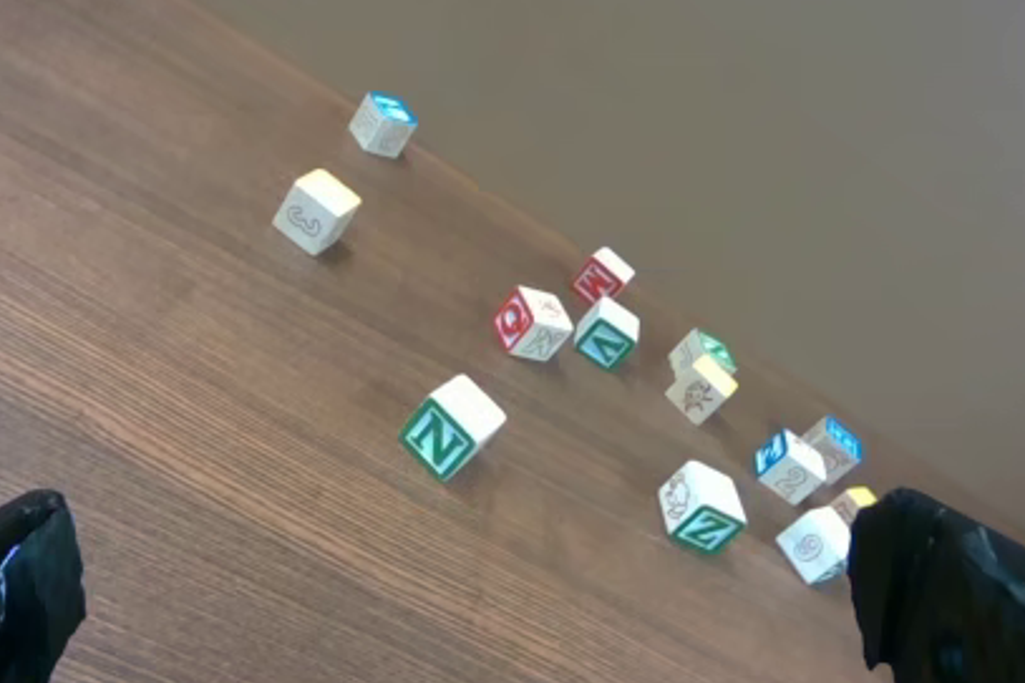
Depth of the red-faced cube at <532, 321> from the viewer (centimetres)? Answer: 45.7
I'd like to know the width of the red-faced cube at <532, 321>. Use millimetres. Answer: 39
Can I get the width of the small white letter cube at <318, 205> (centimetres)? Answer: 3.4
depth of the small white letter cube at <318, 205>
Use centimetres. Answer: 42.1
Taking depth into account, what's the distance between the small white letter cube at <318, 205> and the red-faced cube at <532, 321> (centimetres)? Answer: 13.3
